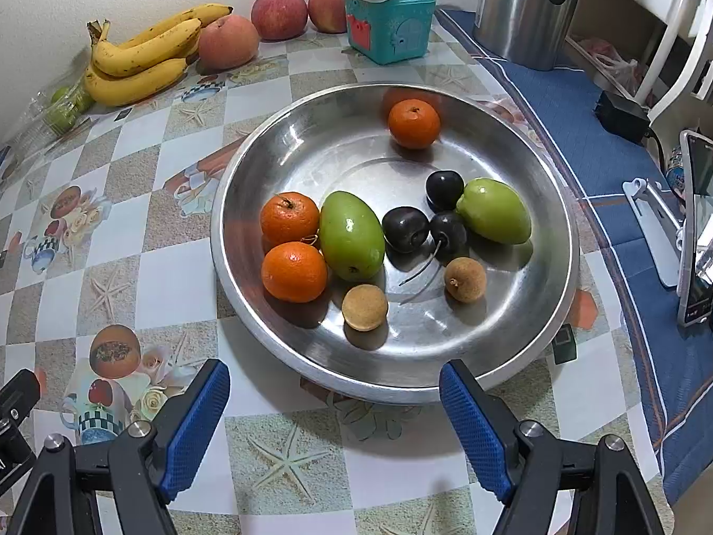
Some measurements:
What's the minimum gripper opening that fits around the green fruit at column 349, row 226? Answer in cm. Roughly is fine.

4 centimetres

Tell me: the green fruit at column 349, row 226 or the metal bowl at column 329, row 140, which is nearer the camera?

the green fruit

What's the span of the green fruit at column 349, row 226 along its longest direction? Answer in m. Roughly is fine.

0.05 metres

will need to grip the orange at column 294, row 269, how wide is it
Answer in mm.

37 millimetres

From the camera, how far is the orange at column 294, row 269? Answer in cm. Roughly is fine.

17 centimetres

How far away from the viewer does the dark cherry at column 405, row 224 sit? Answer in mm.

184 millimetres

